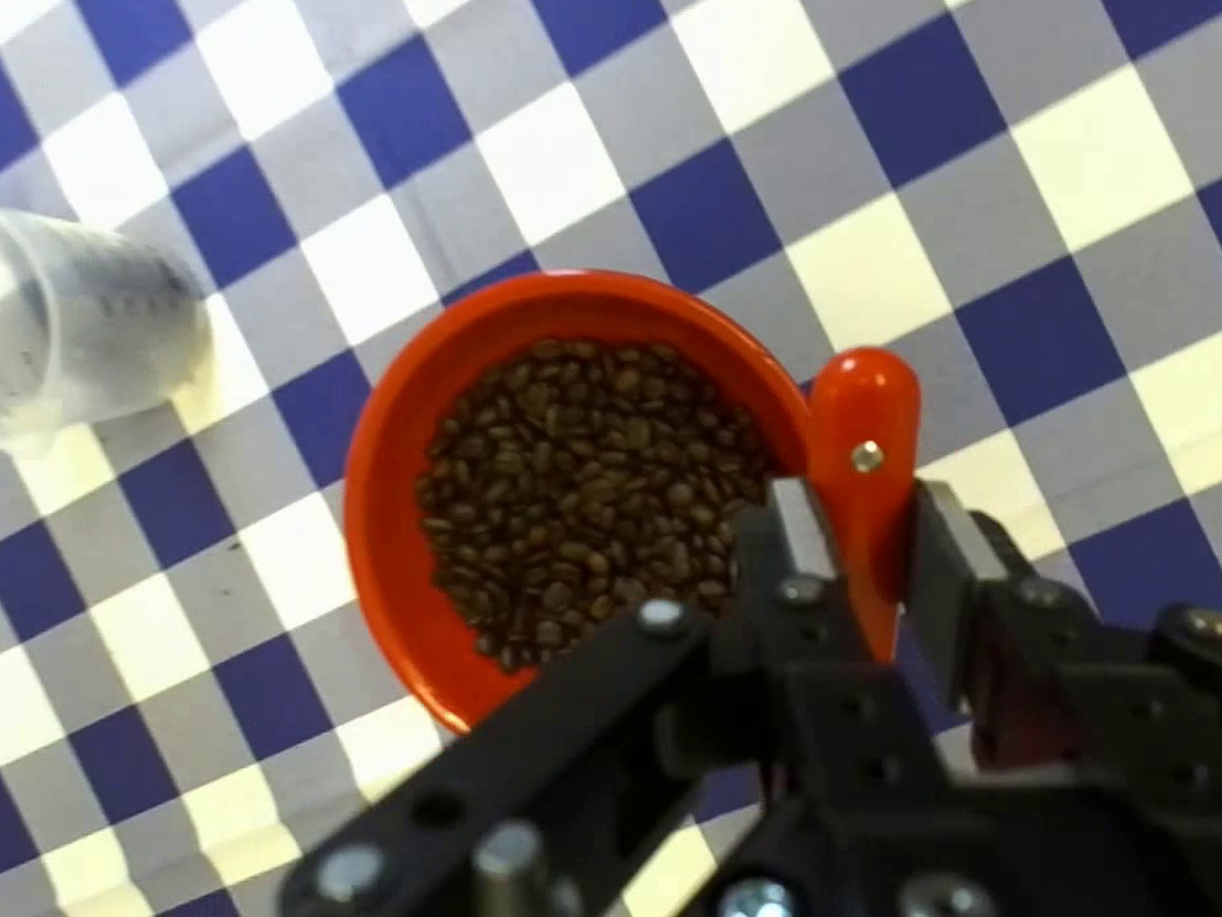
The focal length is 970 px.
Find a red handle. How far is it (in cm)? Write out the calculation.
Pixel: (865, 396)
Edges: (821, 500), (907, 506)
Span in the image = √((907 − 821)² + (506 − 500)²) = 86 px
Actual span ≈ 1.4 cm
Depth = focal length × actual span / span in the image = 970 × 1.4 / 86 = 15.8 cm
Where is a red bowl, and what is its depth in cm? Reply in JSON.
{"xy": [610, 307], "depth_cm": 31.8}
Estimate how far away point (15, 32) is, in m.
0.39
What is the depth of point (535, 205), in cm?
35.6
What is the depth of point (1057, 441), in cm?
33.1
